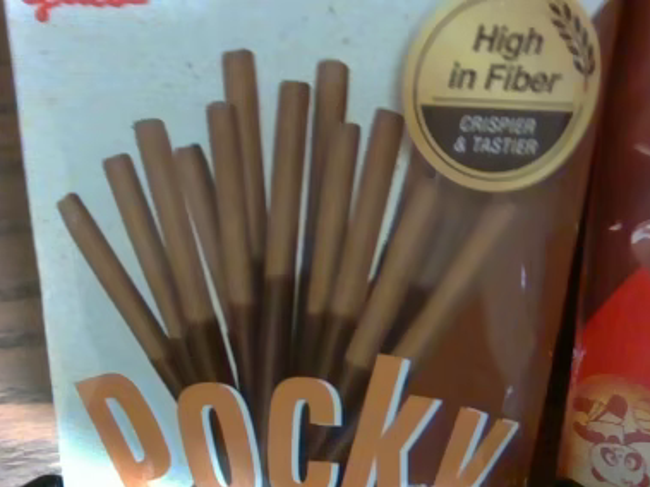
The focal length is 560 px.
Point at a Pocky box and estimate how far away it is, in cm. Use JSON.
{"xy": [307, 162], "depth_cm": 7.0}
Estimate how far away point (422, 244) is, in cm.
7.2
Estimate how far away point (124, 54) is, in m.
0.067
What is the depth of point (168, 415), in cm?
8.0
